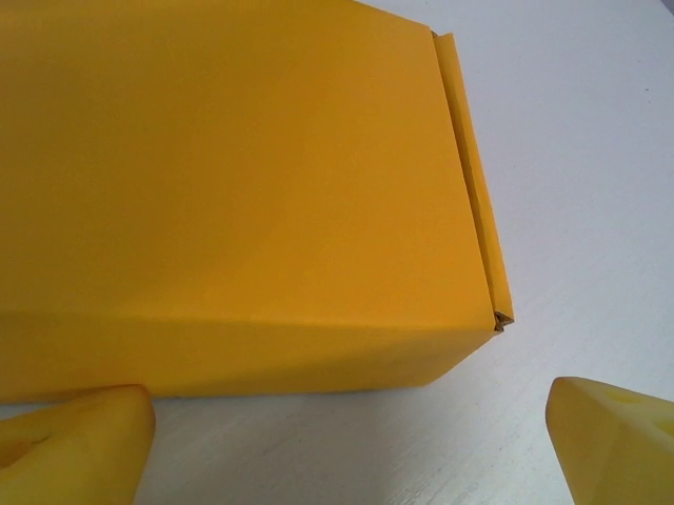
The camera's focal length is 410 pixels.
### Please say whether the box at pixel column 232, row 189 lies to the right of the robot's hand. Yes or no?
no

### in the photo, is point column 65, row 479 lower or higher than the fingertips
Lower.

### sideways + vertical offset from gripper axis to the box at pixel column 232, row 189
Left by 2.3 cm, up by 4.7 cm.

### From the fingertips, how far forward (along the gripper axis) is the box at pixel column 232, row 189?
Roughly 1.2 cm.

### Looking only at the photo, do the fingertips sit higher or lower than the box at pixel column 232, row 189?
Lower.

